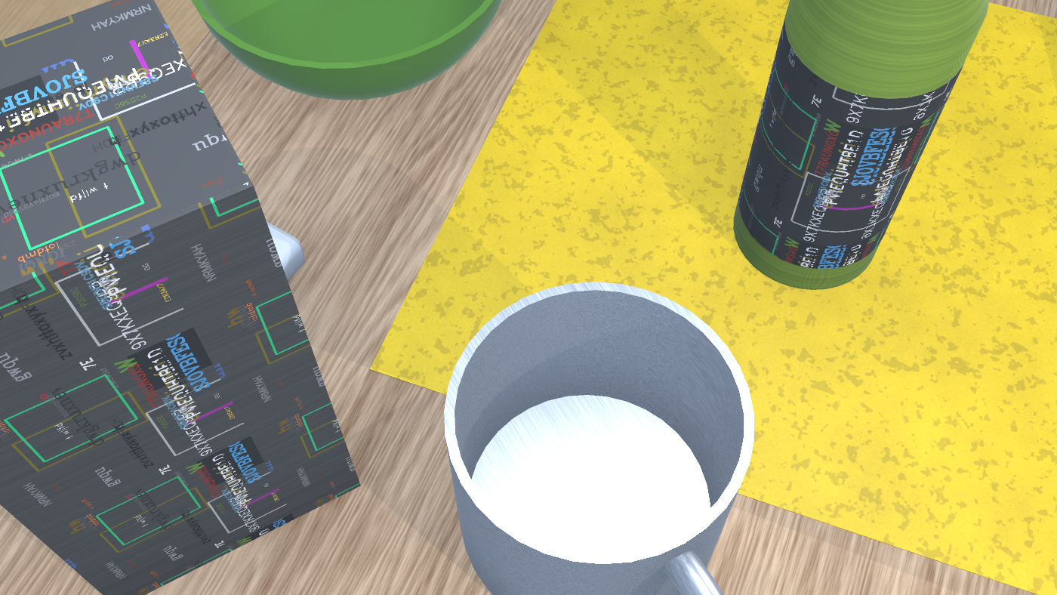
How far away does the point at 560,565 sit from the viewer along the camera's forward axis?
301mm

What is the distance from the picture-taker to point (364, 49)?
492 mm

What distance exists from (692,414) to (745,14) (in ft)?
0.73

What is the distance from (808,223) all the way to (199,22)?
4.295ft

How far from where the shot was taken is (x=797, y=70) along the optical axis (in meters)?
0.35

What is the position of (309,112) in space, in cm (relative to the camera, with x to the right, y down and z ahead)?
(-9.5, -8.0, 47.8)

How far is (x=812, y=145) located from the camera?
363 mm

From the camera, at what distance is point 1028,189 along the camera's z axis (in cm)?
45.3

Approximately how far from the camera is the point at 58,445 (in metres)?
0.28

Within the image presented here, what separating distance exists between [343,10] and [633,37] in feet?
0.43

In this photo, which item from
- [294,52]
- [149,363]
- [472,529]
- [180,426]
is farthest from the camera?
[294,52]

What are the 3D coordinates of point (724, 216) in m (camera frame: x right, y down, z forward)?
(0.079, -0.033, 0.447)

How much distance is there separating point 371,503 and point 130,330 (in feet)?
0.48

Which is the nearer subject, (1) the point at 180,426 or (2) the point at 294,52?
(1) the point at 180,426

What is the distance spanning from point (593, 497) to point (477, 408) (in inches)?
2.18

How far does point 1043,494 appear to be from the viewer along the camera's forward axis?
0.38 m

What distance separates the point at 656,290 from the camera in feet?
1.41

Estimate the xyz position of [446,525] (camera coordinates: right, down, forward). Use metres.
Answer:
(-0.028, 0.079, 0.380)

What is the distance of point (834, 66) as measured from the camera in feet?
1.09

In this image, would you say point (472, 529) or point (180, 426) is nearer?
point (180, 426)

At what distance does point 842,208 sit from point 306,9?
0.864 ft

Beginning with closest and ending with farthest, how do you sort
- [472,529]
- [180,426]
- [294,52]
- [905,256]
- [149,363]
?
[149,363], [180,426], [472,529], [905,256], [294,52]
